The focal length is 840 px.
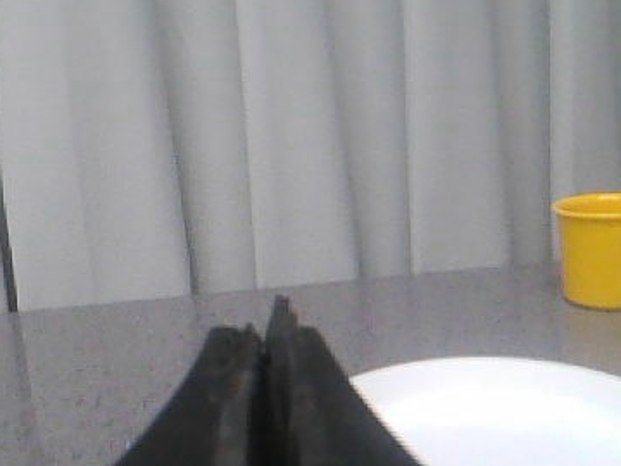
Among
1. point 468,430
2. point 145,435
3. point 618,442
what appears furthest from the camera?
point 468,430

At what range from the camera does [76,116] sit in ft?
2.24

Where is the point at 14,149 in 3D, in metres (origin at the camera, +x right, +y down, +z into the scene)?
(-0.243, -0.069, 0.683)

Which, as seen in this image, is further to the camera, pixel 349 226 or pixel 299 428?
pixel 349 226

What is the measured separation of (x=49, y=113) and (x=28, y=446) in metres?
0.31

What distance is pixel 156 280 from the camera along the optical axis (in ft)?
2.35

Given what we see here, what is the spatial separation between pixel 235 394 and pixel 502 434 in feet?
1.17

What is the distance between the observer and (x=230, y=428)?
8.7 centimetres

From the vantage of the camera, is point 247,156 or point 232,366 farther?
point 247,156

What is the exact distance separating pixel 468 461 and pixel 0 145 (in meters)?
0.47

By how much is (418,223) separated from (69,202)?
29.5 cm

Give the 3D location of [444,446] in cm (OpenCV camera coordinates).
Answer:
(6.4, 10.3, 42.0)

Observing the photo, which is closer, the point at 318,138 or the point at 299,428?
the point at 299,428

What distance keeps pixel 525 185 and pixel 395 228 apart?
0.12 m

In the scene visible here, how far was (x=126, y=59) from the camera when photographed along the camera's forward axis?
2.214 feet

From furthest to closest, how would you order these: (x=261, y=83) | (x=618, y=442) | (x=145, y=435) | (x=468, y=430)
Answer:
(x=261, y=83)
(x=468, y=430)
(x=618, y=442)
(x=145, y=435)

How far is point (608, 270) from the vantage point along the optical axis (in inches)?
23.47

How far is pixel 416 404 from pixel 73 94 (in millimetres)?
391

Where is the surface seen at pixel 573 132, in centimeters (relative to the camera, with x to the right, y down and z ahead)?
(21.9, -8.5, 71.8)

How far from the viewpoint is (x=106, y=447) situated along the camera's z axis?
0.45 meters

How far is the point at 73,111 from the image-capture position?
0.68 meters

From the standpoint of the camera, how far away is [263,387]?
0.363ft

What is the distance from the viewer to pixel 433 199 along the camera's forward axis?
724 millimetres
